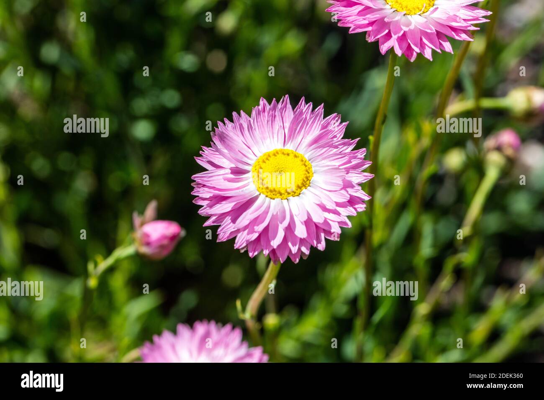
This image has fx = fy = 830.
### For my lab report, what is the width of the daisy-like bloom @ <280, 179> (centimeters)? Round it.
3 cm

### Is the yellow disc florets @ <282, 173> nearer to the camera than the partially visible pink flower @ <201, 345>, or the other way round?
the yellow disc florets

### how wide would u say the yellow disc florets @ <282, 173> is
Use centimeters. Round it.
1 cm

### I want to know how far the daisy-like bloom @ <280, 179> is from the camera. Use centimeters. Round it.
14 cm

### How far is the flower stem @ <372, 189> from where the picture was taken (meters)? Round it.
0.15 m

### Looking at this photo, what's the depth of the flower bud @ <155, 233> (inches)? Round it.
6 in

